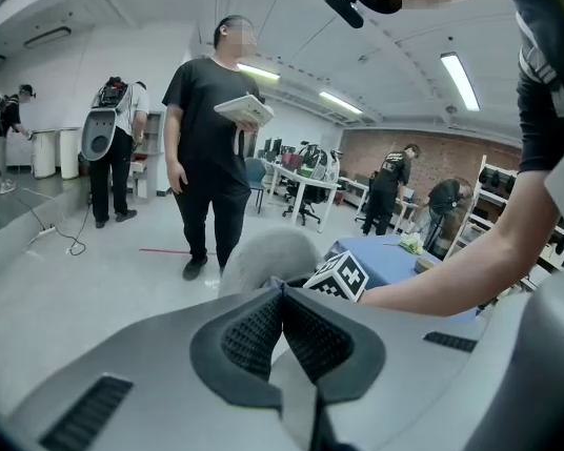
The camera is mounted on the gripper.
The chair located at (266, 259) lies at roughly 0.35 m from the camera.
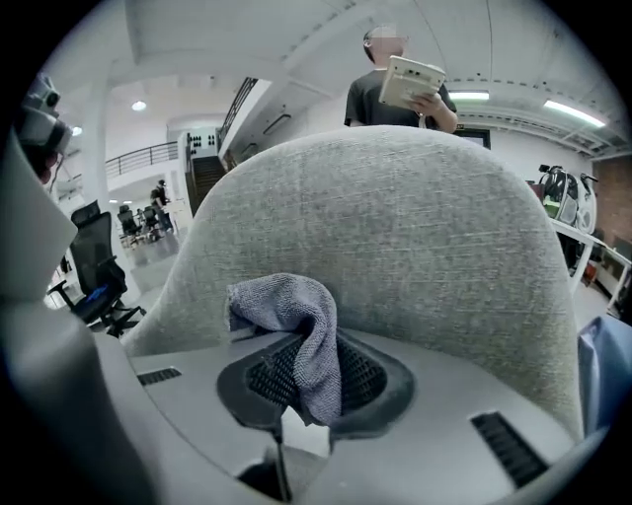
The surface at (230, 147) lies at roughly 3.93 m from the camera.
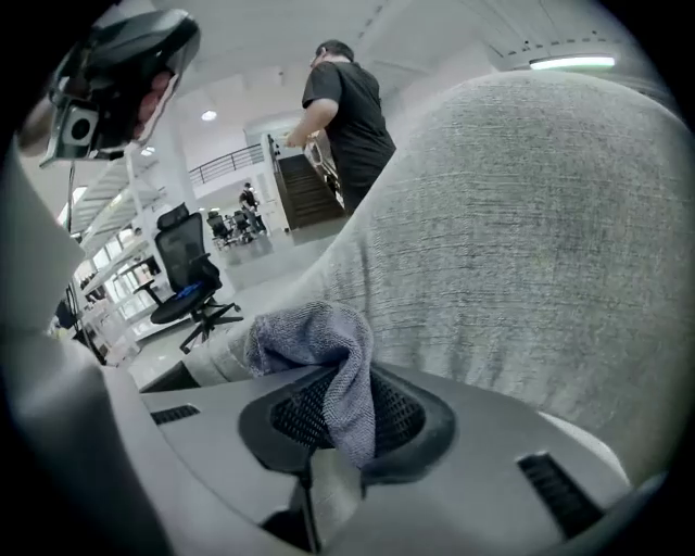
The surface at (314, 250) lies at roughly 2.10 m from the camera.
